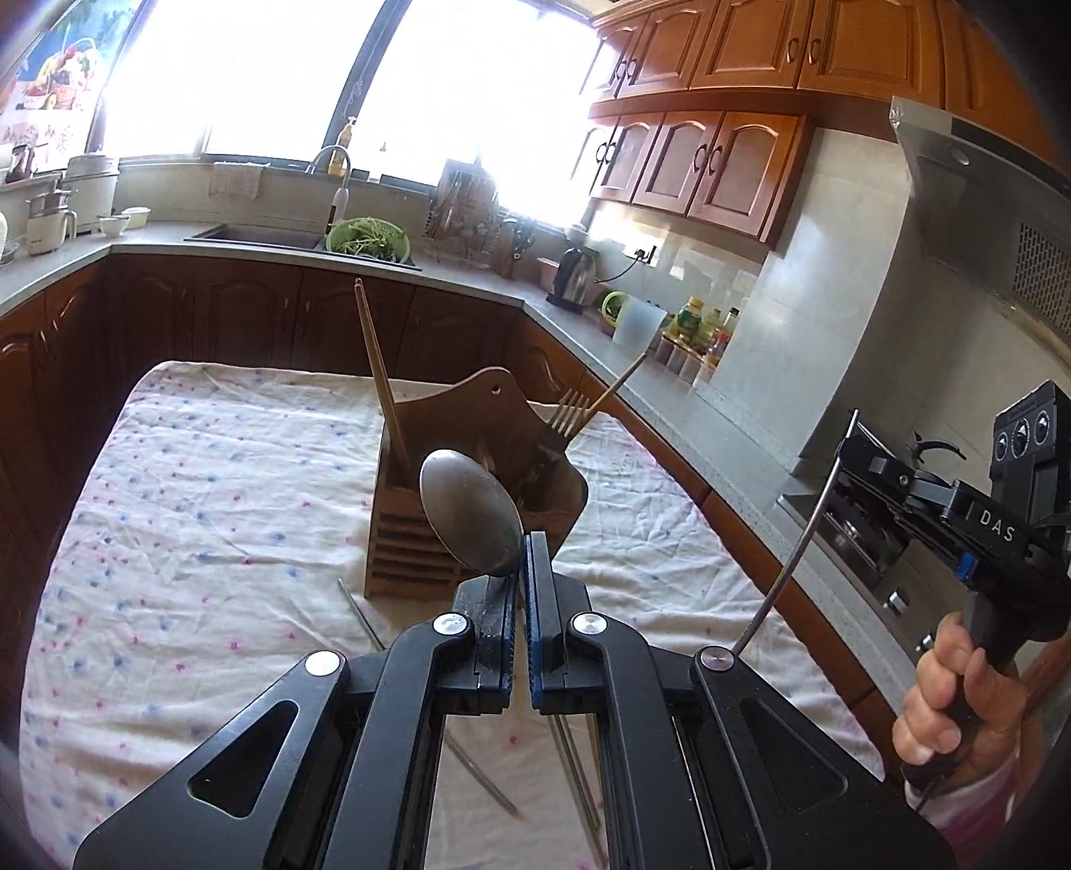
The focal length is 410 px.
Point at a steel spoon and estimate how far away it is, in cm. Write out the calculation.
Pixel: (469, 509)
Opposite edges: (439, 538), (502, 488)
Span in the image = √((502 − 439)² + (538 − 488)²) = 80 px
True span ≈ 2.1 cm
Depth = focal length × true span / span in the image = 410 × 2.1 / 80 = 10.8 cm
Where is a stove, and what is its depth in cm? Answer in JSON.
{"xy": [864, 536], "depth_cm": 55.6}
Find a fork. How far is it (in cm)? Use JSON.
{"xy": [566, 415], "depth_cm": 32.9}
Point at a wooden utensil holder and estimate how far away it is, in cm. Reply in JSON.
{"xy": [409, 546], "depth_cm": 27.9}
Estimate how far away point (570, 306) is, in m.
1.441
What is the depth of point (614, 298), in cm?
114.2
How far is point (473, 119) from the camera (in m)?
1.484
